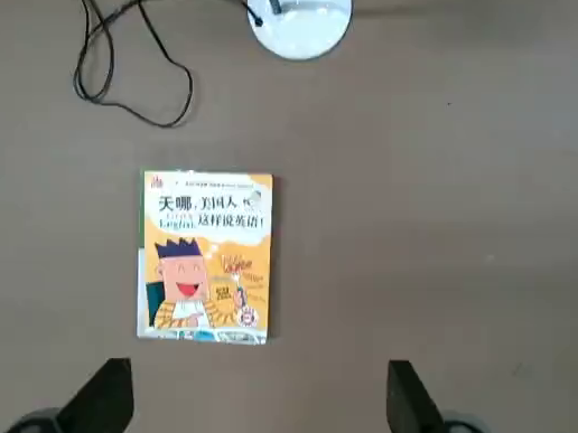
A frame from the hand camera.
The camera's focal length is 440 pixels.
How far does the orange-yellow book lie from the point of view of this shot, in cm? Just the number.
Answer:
60.3
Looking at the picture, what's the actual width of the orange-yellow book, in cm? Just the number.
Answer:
18.6
